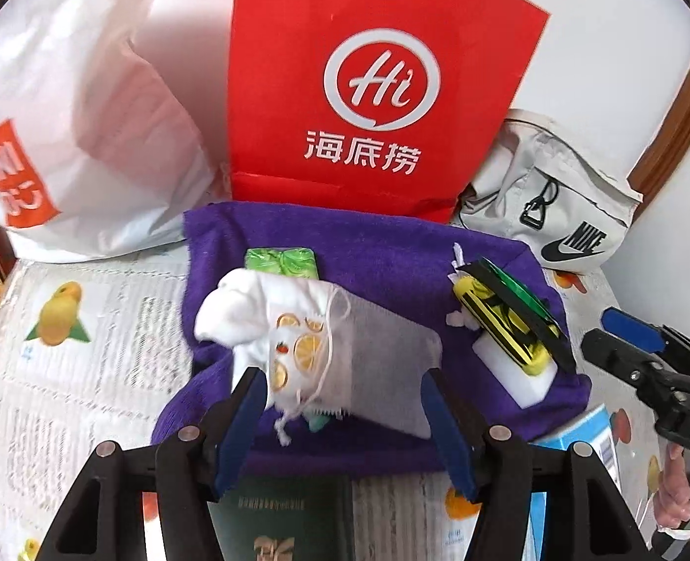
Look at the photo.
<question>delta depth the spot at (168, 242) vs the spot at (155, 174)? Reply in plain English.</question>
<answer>Depth difference is 5.1 cm.</answer>
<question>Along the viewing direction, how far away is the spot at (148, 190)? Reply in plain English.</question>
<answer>18.6 cm, roughly.</answer>
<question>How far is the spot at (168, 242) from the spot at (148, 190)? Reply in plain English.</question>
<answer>Looks like 6.1 cm.</answer>
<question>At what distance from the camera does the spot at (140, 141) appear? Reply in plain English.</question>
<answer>I'd estimate 15.7 cm.</answer>
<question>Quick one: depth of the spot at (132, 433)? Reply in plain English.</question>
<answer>Looks like 15.1 cm.</answer>
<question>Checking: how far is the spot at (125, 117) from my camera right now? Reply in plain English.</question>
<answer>The depth is 13.5 cm.</answer>
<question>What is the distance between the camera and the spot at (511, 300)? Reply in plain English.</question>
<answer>The spot at (511, 300) sits about 22.0 cm away.</answer>
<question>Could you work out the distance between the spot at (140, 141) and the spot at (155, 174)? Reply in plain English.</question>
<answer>3.3 cm or so.</answer>
